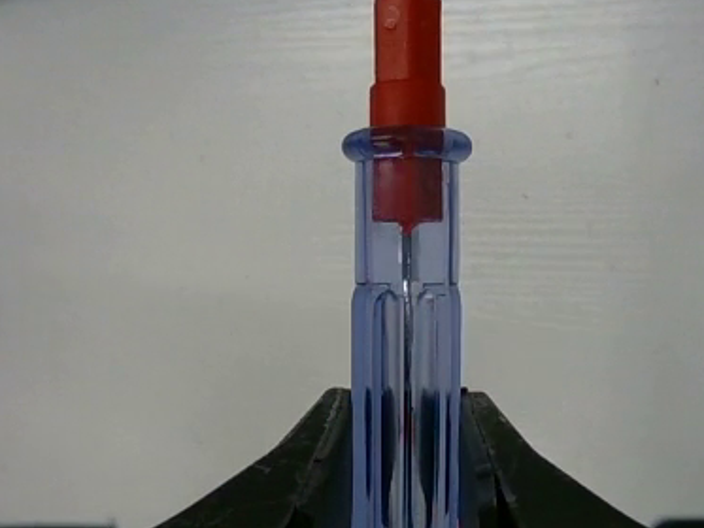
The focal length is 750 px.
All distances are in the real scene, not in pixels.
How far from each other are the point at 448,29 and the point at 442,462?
208 mm

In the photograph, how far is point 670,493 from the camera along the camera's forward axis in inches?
10.53

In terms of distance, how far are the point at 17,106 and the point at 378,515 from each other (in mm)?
354

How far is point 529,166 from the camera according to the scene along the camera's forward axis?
0.285 m

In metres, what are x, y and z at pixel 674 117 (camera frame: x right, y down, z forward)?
(0.115, -0.052, 0.259)

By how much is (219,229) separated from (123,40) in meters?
0.106

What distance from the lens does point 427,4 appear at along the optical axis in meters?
0.137

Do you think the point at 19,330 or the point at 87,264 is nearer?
the point at 87,264

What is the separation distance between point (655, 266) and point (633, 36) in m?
0.083

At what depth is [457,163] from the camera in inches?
5.48

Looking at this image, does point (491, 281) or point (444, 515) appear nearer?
point (444, 515)

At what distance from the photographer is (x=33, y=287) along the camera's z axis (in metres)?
0.417

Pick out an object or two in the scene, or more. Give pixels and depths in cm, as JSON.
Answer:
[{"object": "red-collared screwdriver", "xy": [406, 398], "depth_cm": 13.3}]

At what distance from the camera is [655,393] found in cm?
26.8

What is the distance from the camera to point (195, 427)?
37.2 centimetres

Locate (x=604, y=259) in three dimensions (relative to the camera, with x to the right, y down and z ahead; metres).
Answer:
(0.095, -0.002, 0.274)

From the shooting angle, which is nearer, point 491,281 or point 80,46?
point 491,281

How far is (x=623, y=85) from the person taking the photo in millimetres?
267
